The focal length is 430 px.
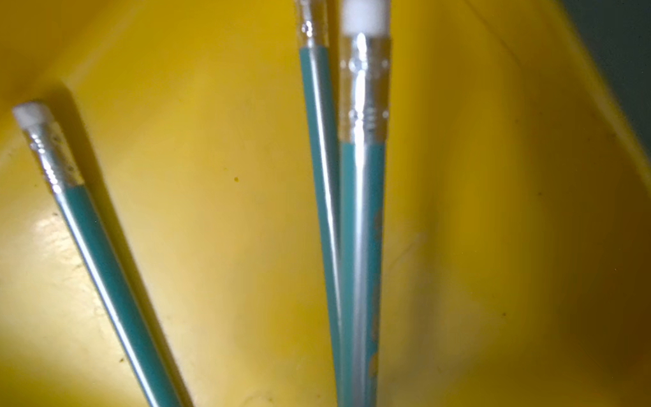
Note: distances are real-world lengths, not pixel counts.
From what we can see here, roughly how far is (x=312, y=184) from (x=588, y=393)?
110 millimetres

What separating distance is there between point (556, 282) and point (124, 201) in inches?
4.88

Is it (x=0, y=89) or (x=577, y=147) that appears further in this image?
(x=577, y=147)

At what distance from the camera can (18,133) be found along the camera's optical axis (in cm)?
10.7

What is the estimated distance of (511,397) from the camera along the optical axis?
0.130 metres

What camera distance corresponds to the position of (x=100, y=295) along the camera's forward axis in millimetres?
110

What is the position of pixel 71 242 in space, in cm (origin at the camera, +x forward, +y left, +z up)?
(11.2, 6.3, -0.9)

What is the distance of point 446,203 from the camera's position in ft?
0.391

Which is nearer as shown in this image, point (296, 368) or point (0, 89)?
point (0, 89)

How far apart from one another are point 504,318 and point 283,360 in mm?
67

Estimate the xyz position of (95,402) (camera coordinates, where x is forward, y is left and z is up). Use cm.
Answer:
(11.8, 6.1, -5.0)

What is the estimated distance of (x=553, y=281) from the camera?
0.414 ft

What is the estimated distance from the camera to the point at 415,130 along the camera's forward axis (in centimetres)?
11.5

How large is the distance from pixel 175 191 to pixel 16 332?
53mm

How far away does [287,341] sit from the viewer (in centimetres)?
12.0

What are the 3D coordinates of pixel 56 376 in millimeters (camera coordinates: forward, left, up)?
(116, 70, -42)

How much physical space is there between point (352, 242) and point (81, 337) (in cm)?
8.4

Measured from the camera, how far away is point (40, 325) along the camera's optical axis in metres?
0.114

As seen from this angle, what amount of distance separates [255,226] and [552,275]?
3.53 inches

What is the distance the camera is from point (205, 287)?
0.379 feet
